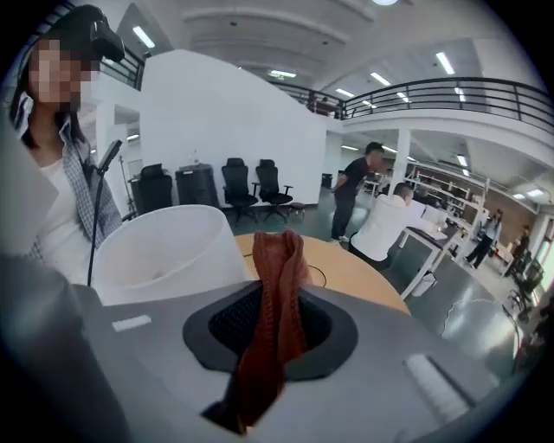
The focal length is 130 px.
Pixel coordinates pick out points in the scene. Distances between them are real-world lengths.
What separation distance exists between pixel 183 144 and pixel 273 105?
1730 millimetres

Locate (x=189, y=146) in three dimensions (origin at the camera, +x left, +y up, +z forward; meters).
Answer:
(1.416, 1.160, 1.762)

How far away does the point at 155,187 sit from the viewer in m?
1.180

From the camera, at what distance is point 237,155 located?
2117 mm

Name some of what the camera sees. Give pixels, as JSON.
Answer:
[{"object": "shade", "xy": [164, 252]}, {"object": "cloth", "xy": [275, 320]}]

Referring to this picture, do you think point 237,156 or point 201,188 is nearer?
point 201,188

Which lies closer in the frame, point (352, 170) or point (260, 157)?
point (352, 170)

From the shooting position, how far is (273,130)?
7.083 ft

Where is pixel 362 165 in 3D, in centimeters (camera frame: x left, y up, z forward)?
(-99.9, 59.3, 128.3)

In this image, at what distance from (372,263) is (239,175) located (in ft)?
7.462

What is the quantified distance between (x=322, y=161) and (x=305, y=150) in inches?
19.67

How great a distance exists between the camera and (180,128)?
5.241 ft

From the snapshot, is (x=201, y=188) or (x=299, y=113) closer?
(x=201, y=188)

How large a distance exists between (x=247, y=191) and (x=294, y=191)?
3.352ft

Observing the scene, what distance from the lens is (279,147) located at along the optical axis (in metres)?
2.310

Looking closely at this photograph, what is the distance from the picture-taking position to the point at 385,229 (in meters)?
0.975

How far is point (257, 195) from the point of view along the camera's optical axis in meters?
2.367

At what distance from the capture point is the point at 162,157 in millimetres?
1643
